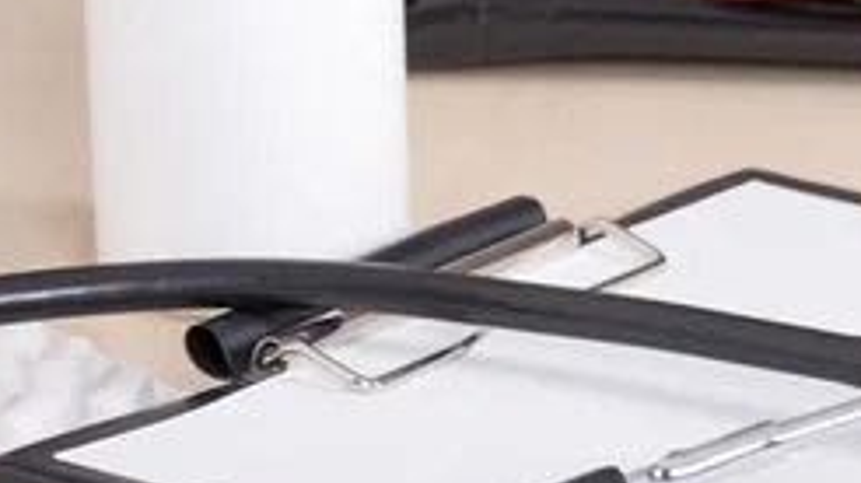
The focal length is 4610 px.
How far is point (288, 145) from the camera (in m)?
0.89
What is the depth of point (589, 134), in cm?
98.7
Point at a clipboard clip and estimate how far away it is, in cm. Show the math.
Position in the image: (470, 264)
Edge pixels: (257, 372), (638, 236)
Size in pixels = sqrt((638 - 257)^2 + (372 - 236)^2) = 405 px
Physical size: about 7.4 cm
Distance = focal length * physical size / size in pixels = 4610 * 7.4 / 405 = 84.2 cm
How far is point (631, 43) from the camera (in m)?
1.02
